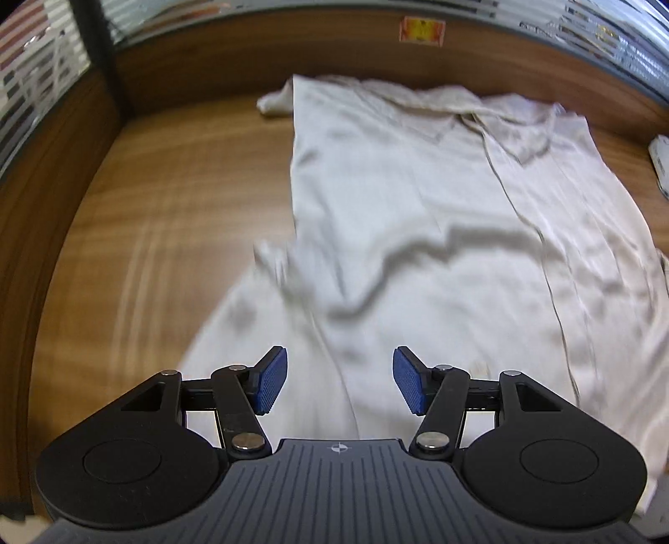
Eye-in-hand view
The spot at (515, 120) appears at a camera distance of 34.2 centimetres.
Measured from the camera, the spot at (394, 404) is 22.8 centimetres away.
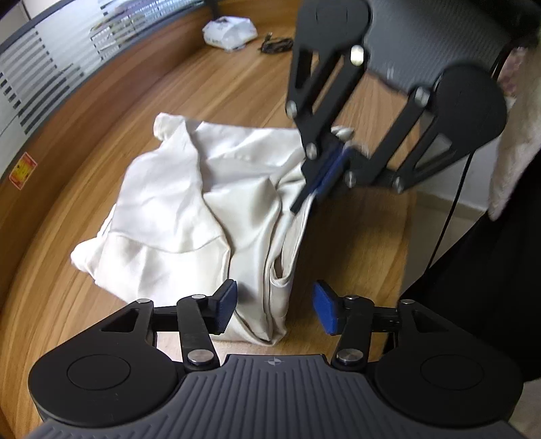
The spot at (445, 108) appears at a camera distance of 7.6 centimetres.
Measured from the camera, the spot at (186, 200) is 23.7 centimetres away.
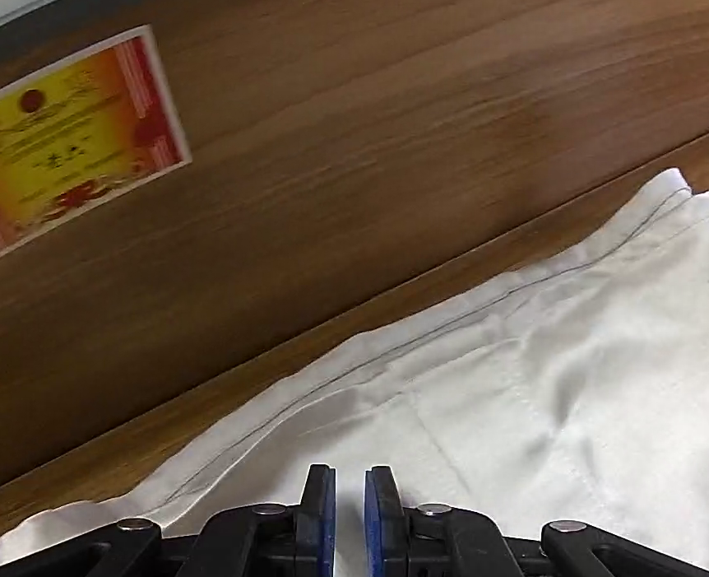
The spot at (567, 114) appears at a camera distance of 28.7 centimetres.
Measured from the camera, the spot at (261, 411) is 21.6 centimetres away.
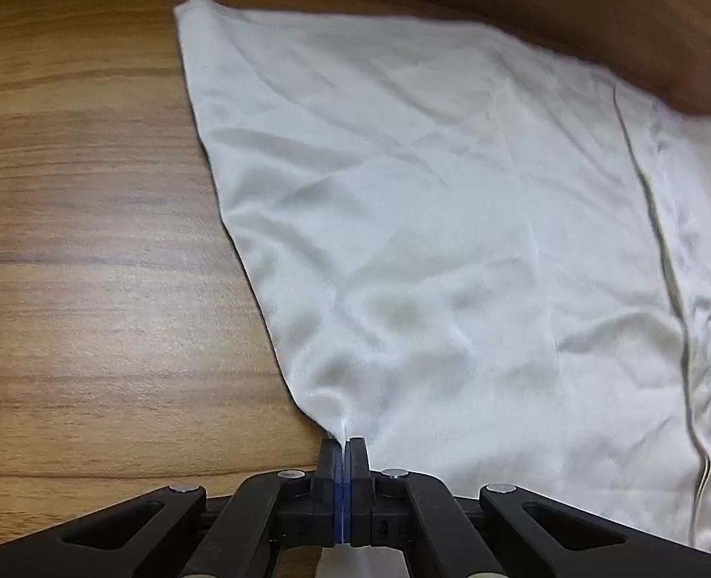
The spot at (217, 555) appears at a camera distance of 6.7 centimetres.
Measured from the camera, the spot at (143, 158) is 19.5 centimetres away.
